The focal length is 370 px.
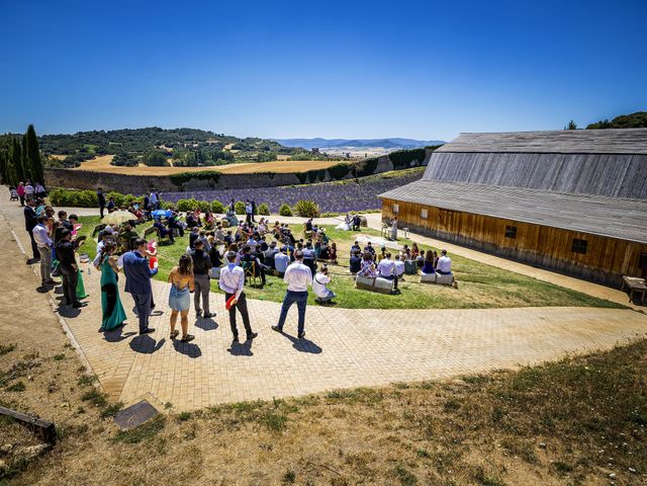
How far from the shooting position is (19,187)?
23.1 meters

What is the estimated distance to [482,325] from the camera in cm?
1102

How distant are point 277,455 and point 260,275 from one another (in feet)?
26.1

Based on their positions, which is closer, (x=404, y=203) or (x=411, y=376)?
(x=411, y=376)

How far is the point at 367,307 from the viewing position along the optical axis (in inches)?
446

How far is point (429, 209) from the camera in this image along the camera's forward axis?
87.7 feet

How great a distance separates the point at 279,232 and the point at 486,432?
577 inches

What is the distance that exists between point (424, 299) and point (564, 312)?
16.8ft

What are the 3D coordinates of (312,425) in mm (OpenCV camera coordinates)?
(-165, 2836, 5746)

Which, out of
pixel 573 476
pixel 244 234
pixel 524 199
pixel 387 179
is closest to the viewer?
pixel 573 476

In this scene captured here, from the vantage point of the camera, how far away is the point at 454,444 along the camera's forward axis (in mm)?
5496

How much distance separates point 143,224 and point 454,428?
64.0 feet

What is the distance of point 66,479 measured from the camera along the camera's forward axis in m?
4.50

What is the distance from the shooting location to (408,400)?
6648 millimetres

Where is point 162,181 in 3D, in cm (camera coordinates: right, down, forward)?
(-1672, -634, 3834)

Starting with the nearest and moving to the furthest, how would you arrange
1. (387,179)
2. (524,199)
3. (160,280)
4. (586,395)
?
(586,395)
(160,280)
(524,199)
(387,179)

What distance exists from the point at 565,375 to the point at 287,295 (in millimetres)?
6253

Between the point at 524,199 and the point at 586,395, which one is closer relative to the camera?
the point at 586,395

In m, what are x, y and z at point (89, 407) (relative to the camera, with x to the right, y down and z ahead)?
(-3.65, 2.57, 5.77)

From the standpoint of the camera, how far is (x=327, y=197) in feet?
127

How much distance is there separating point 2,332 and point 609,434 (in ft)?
38.2

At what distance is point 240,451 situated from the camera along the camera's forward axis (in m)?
5.12

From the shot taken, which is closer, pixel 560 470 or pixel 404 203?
pixel 560 470
